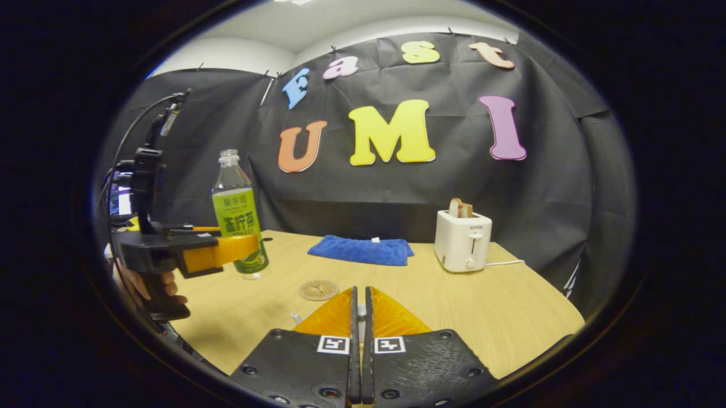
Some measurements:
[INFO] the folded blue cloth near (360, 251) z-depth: 61 centimeters
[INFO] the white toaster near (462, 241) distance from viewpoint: 40 centimeters
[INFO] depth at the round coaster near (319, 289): 37 centimeters
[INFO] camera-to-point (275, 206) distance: 95 centimeters
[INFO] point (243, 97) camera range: 91 centimeters
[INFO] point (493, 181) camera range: 52 centimeters
